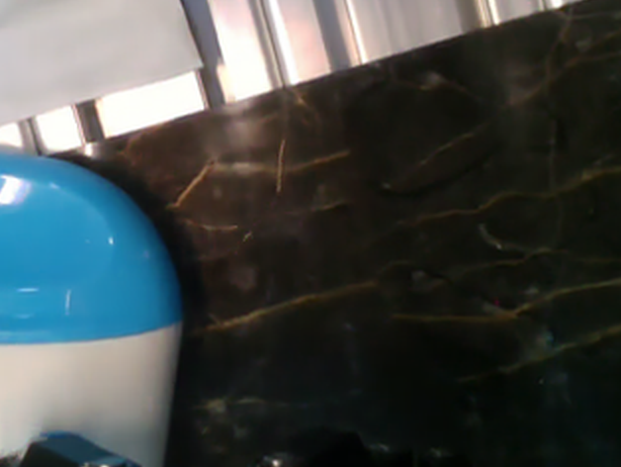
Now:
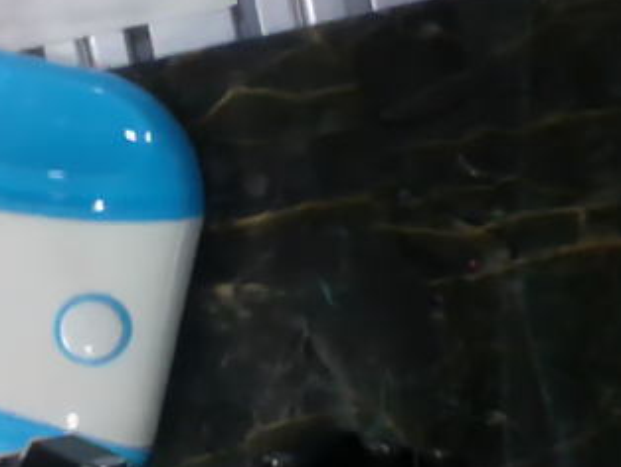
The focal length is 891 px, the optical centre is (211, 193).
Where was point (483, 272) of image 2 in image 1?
[521, 362]
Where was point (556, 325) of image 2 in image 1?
[614, 419]
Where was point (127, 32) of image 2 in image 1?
[79, 108]
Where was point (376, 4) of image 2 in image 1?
[366, 56]
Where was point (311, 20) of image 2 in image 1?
[291, 80]
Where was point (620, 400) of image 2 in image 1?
out of view
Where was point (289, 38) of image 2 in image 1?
[268, 102]
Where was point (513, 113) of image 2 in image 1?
[539, 172]
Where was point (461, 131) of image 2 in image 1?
[480, 197]
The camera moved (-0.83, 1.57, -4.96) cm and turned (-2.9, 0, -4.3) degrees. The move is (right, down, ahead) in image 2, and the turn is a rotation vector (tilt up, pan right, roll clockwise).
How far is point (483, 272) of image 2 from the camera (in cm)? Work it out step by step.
Match in image 1: (521, 362)
Lens distortion: small
With the camera's turn undone = (521, 362) rotated by (2.9, 0, 4.3) degrees = (507, 338)
Disparity in y = 338 - 272 = 66 px
Pixels from centre = 338 - 193 = 145 px
Depth = (focal length · move down - pixels from centre · move ahead) / disparity = (891 · 1.57 - 145 · (-4.96)) / 66 = (1398.87 - (-719.2)) / 66 = 2118.07 / 66 = 32.1 cm
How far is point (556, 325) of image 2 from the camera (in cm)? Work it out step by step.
Match in image 1: (614, 419)
Lens distortion: small
With the camera's turn undone = (614, 419) rotated by (2.9, 0, 4.3) degrees = (593, 401)
Disparity in y = 401 - 325 = 76 px
Pixels from centre = 401 - 193 = 208 px
Depth = (focal length · move down - pixels from centre · move ahead) / disparity = (891 · 1.57 - 208 · (-4.96)) / 76 = (1398.87 - (-1031.68)) / 76 = 2430.55 / 76 = 32.0 cm
